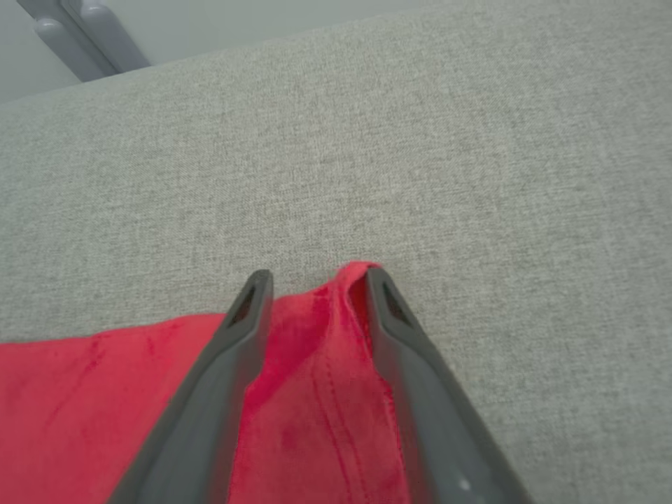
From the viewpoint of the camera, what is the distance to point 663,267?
0.127 m

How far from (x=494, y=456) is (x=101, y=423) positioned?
126 millimetres

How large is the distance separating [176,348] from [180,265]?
3.2cm

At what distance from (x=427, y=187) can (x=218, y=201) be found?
8.6 centimetres

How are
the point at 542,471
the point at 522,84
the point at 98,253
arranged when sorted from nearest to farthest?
the point at 542,471 < the point at 98,253 < the point at 522,84

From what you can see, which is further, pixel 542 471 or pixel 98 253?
pixel 98 253

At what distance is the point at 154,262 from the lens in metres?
0.134

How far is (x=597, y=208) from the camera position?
0.443ft

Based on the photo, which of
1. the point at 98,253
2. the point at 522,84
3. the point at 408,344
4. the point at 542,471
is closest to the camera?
the point at 408,344

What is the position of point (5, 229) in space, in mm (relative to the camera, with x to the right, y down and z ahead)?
(-153, -10, 144)

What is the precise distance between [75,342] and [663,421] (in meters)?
0.204

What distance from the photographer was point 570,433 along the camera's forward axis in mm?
111

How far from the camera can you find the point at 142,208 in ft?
0.468

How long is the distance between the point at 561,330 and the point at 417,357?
70 millimetres

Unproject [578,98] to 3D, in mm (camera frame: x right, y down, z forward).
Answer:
(103, -65, 153)

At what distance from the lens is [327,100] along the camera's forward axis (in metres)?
0.160

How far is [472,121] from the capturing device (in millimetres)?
151

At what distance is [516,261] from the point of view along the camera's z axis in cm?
12.9

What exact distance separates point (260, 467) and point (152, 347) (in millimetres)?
58

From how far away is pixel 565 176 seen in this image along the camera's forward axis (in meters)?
0.140

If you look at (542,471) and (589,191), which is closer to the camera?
(542,471)

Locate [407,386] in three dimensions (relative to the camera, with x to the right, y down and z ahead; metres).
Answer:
(0.015, 0.028, 0.074)

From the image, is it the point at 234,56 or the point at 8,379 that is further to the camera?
the point at 234,56
